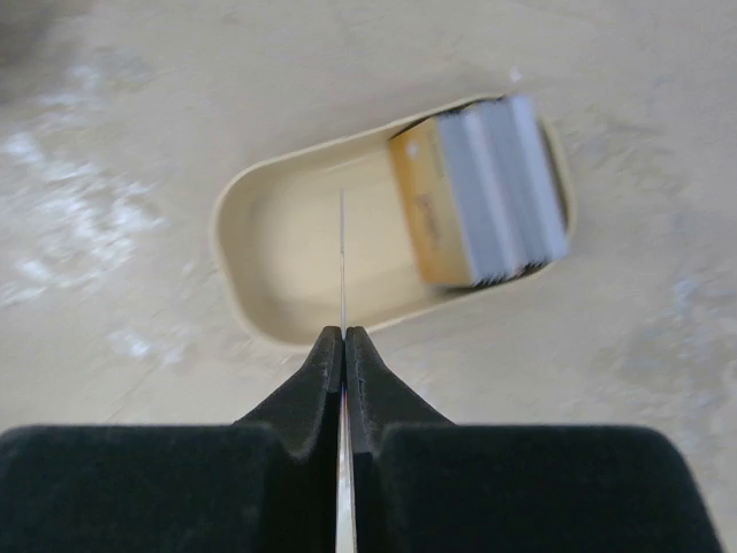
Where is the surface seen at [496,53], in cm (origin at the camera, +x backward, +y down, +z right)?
(-30.6, -13.5, 7.7)

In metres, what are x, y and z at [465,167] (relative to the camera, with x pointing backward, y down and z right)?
(-0.248, -0.053, 0.047)

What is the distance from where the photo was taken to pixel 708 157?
1.053 ft

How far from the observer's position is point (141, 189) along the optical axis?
289mm

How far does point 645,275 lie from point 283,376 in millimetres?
234

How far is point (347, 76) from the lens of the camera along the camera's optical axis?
11.73 inches

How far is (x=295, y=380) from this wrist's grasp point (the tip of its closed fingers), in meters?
0.05

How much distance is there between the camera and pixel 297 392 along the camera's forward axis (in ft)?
0.31

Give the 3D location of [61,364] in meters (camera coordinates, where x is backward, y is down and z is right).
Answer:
(-0.289, 0.053, -0.184)

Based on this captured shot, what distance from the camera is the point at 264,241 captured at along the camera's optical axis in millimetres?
297

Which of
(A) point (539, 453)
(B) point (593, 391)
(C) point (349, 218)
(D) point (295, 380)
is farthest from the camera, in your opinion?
(B) point (593, 391)

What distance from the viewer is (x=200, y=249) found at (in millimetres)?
294

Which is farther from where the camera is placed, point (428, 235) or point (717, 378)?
point (717, 378)

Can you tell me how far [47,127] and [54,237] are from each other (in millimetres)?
64

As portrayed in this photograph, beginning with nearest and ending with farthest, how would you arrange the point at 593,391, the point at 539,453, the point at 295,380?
the point at 539,453
the point at 295,380
the point at 593,391

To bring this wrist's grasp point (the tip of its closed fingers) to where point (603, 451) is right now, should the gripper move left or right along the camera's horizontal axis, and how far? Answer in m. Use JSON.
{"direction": "right", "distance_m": 0.023}

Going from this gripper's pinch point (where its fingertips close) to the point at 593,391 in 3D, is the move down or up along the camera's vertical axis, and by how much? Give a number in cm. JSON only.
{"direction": "down", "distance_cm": 5.5}

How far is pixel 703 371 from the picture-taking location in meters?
0.33

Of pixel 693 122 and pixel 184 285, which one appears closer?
pixel 184 285

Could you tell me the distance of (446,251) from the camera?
268mm

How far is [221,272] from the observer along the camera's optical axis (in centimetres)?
29.2

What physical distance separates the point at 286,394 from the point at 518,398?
0.832ft

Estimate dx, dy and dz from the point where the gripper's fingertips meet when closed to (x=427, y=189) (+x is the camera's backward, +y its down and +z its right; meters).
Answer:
(-0.118, -0.064, 0.039)

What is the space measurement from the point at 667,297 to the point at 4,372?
41.0 centimetres

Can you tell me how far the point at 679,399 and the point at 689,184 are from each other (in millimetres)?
136

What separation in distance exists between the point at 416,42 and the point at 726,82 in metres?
0.20
